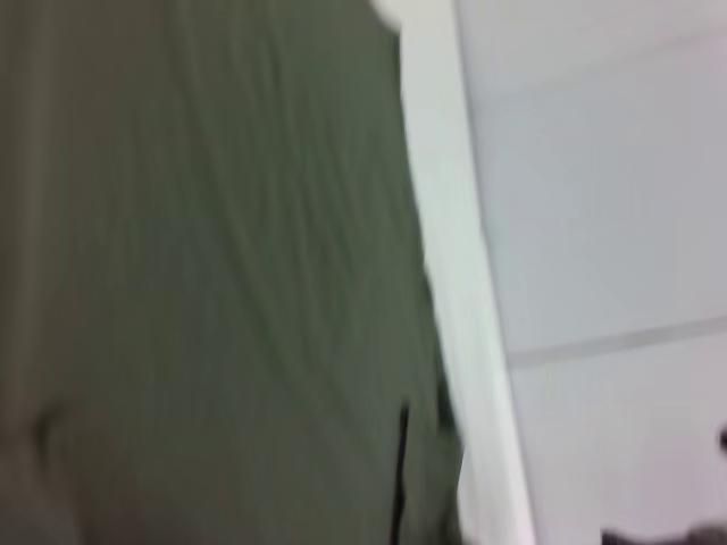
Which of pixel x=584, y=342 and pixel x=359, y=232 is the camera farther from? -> pixel x=584, y=342
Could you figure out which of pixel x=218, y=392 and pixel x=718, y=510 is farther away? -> pixel x=718, y=510
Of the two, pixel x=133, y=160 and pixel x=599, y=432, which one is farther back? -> pixel x=599, y=432
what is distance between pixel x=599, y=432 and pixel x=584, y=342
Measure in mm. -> 116 millimeters
